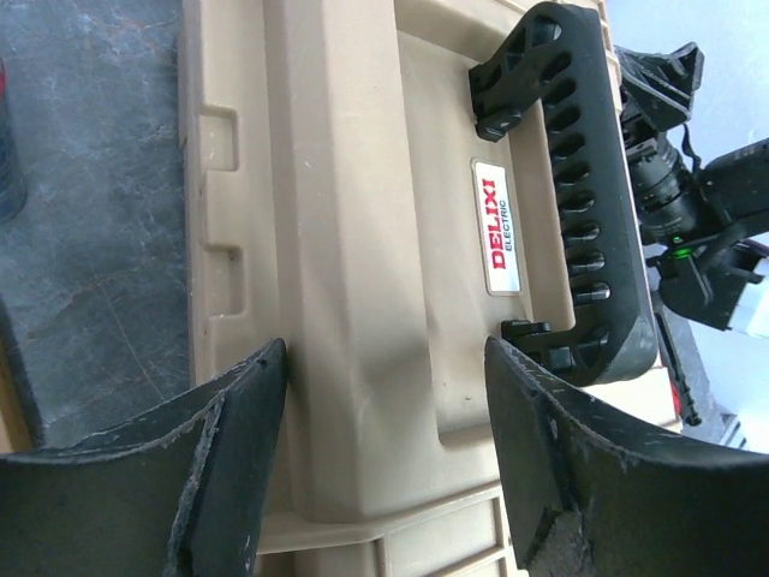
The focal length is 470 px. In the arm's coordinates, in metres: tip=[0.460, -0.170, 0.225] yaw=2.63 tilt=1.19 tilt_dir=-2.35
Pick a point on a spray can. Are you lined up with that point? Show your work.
Spray can: pixel (12, 183)
Going straight down, the gripper lands at: (385, 352)
Offset right in the picture: about -0.122 m
Offset up in the picture: about 0.092 m
Picture right, in the arm's axes = (cos(yaw), sin(yaw)) = (cos(2.63), sin(2.63)) = (-0.872, 0.490)
Picture up, in the arm's axes = (-sin(yaw), cos(yaw)) = (-0.490, -0.872)
Move = offset right * picture right + offset up * picture up = -0.122 * (-0.872, 0.490) + 0.092 * (-0.490, -0.872) = (0.061, -0.140) m
Target = tip + move = (0.460, -0.170) + (0.061, -0.140) = (0.521, -0.310) m
Distance to move = sqrt(0.061^2 + (-0.140)^2) = 0.153 m
Lined up (within 0.02 m)? 0.153 >= 0.02, so no
